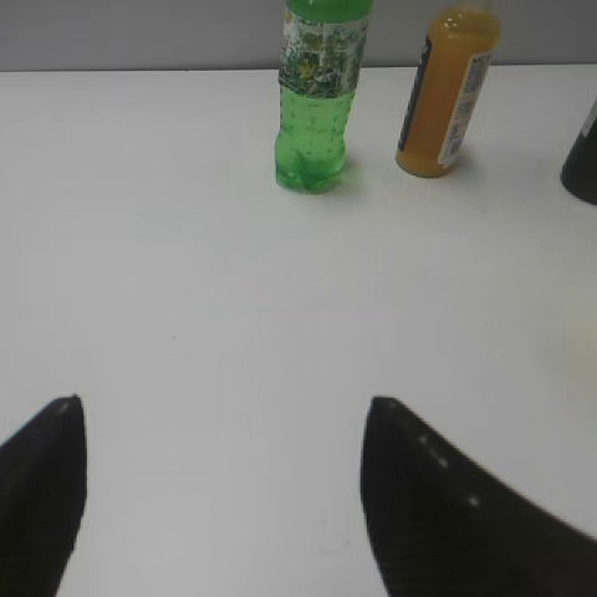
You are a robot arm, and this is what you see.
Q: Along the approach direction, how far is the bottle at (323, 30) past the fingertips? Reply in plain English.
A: The approach depth from the fingertips to the bottle at (323, 30) is about 0.377 meters.
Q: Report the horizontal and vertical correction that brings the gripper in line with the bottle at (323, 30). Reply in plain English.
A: Lining the jaws up with the bottle at (323, 30) requires a translation of 0.076 meters to the right and 0.087 meters up.
